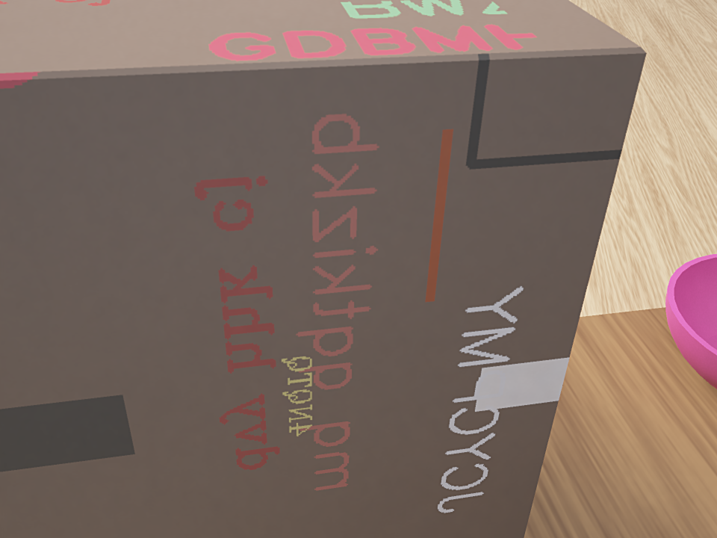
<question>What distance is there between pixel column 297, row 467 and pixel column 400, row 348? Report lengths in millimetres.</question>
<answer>Approx. 39 millimetres</answer>
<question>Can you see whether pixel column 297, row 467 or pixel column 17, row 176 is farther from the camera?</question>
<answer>Pixel column 297, row 467</answer>
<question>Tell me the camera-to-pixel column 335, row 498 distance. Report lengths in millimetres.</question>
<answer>Approx. 176 millimetres</answer>
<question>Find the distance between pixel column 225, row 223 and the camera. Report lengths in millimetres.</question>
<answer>Approx. 128 millimetres</answer>
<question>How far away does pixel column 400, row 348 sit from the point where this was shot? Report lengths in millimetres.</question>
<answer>Approx. 153 millimetres</answer>
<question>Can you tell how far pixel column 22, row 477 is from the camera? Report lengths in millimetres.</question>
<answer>Approx. 152 millimetres</answer>
